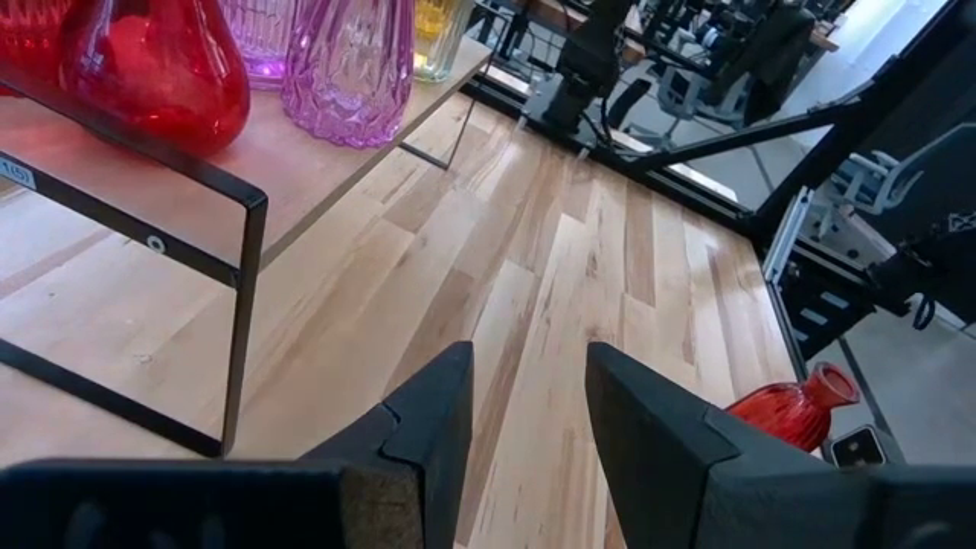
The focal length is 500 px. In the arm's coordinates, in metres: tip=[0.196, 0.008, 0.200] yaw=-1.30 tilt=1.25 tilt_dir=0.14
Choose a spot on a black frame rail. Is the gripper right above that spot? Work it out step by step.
Black frame rail: pixel (235, 275)
Where the gripper would land: below the picture
Error right in the picture ≈ -0.088 m
Error up in the picture ≈ 0.074 m
Picture right, in the arm's axes = (cos(yaw), sin(yaw)) = (cos(-1.30), sin(-1.30)) = (0.267, -0.964)
Picture up, in the arm's axes = (-sin(yaw), cos(yaw)) = (0.964, 0.267)
Move = error right * picture right + error up * picture up = -0.088 * (0.267, -0.964) + 0.074 * (0.964, 0.267) = (0.048, 0.105) m
Target = tip + move = (0.196, 0.008) + (0.048, 0.105) = (0.244, 0.113) m
Length of the move = sqrt(0.048^2 + 0.105^2) = 0.115 m
Lined up (within 0.02 m)? 0.115 >= 0.02, so no
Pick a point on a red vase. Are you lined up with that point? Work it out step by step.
Red vase: pixel (784, 409)
Where the gripper would land: below the picture
Error right in the picture ≈ 0.303 m
Error up in the picture ≈ 0.164 m
Picture right, in the arm's axes = (cos(yaw), sin(yaw)) = (cos(-1.30), sin(-1.30)) = (0.267, -0.964)
Picture up, in the arm's axes = (-sin(yaw), cos(yaw)) = (0.964, 0.267)
Move = error right * picture right + error up * picture up = 0.303 * (0.267, -0.964) + 0.164 * (0.964, 0.267) = (0.239, -0.248) m
Target = tip + move = (0.196, 0.008) + (0.239, -0.248) = (0.435, -0.240) m
Length of the move = sqrt(0.239^2 + (-0.248)^2) = 0.344 m
Lined up (within 0.02 m)? 0.344 >= 0.02, so no
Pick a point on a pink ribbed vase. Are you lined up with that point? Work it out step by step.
Pink ribbed vase: pixel (351, 51)
Where the gripper would land: below the picture
Error right in the picture ≈ -0.081 m
Error up in the picture ≈ 0.198 m
Picture right, in the arm's axes = (cos(yaw), sin(yaw)) = (cos(-1.30), sin(-1.30)) = (0.267, -0.964)
Picture up, in the arm's axes = (-sin(yaw), cos(yaw)) = (0.964, 0.267)
Move = error right * picture right + error up * picture up = -0.081 * (0.267, -0.964) + 0.198 * (0.964, 0.267) = (0.169, 0.131) m
Target = tip + move = (0.196, 0.008) + (0.169, 0.131) = (0.365, 0.139) m
Length of the move = sqrt(0.169^2 + 0.131^2) = 0.214 m
Lined up (within 0.02 m)? 0.214 >= 0.02, so no
